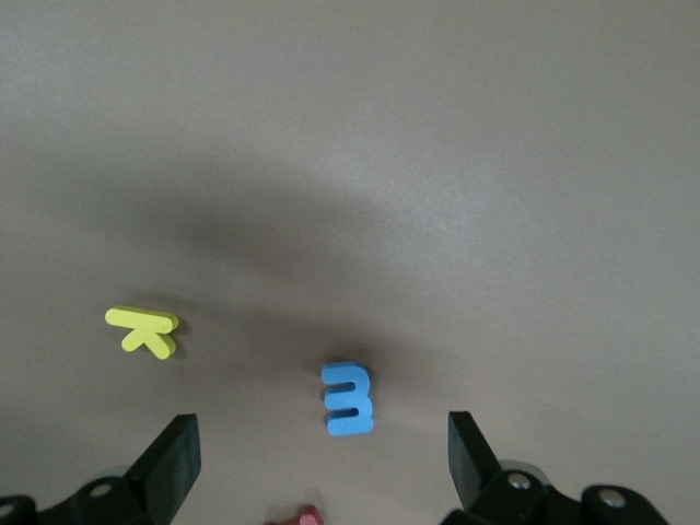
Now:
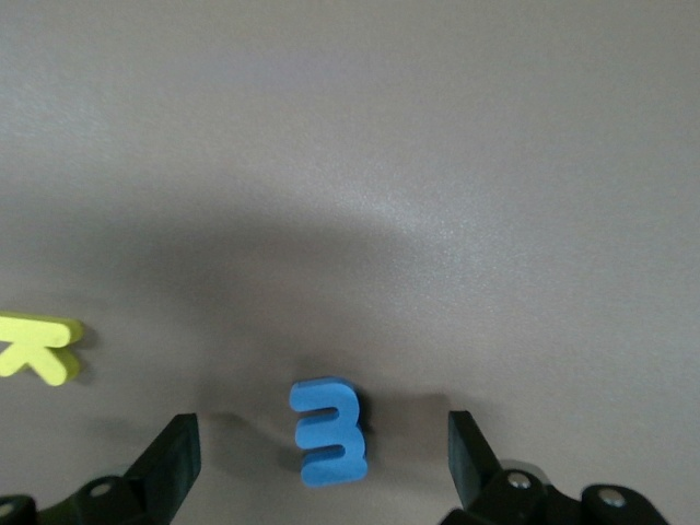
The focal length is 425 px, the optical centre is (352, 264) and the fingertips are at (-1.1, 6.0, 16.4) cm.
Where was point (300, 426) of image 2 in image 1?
[327, 394]
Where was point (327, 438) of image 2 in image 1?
[346, 403]
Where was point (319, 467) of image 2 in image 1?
[340, 422]
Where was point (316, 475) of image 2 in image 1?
[338, 427]
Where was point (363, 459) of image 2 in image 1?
[371, 418]
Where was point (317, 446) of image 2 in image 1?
[339, 408]
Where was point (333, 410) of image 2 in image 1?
[351, 384]
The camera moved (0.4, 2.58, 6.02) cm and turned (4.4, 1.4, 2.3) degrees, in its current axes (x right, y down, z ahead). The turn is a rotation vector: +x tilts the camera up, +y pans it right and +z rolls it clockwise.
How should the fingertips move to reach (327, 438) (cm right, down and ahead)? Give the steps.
Same point in image 1: (346, 403)
Lens distortion: small
Without the rotation = (346, 403) rotated by (-4.4, -1.4, -2.3) degrees = (342, 441)
Disparity in x = 342 − 327 = 15 px
Pixels from centre = 342 − 352 = -10 px
Depth = (focal length × move right − pixels from centre × move ahead) ÷ disparity = (425 × 0.4 − (-10) × 6.02) ÷ 15 = (170 − (-60.2)) ÷ 15 = 230.2 ÷ 15 = 15.3 cm
Right of the camera = (x − centre x) × depth ÷ focal length = (327 − 352) × 15.3 ÷ 425 = -0.9 cm
Down from the camera = (y − centre y) × depth ÷ focal length = (438 − 264) × 15.3 ÷ 425 = 6.3 cm
Offset = (right, down, depth) − fingertips = (-0.9, 6.3, 15.3) − (-1.1, 6.0, 16.4) = (0.2, 0.3, -1.1) cm
Between the fingers? yes
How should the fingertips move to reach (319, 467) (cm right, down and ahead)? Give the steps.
Same point in image 1: (340, 422)
Lens distortion: small
Without the rotation = (340, 422) rotated by (-4.4, -1.4, -2.3) degrees = (336, 461)
Disparity in x = 336 − 319 = 17 px
Pixels from centre = 336 − 352 = -16 px
Depth = (focal length × move right − pixels from centre × move ahead) ÷ disparity = (425 × 0.4 − (-16) × 6.02) ÷ 17 = (170 − (-96.32)) ÷ 17 = 266.32 ÷ 17 = 15.7 cm
Right of the camera = (x − centre x) × depth ÷ focal length = (319 − 352) × 15.7 ÷ 425 = -1.2 cm
Down from the camera = (y − centre y) × depth ÷ focal length = (467 − 264) × 15.7 ÷ 425 = 7.5 cm
Offset = (right, down, depth) − fingertips = (-1.2, 7.5, 15.7) − (-1.1, 6.0, 16.4) = (-0.1, 1.5, -0.7) cm
Between the fingers? maybe
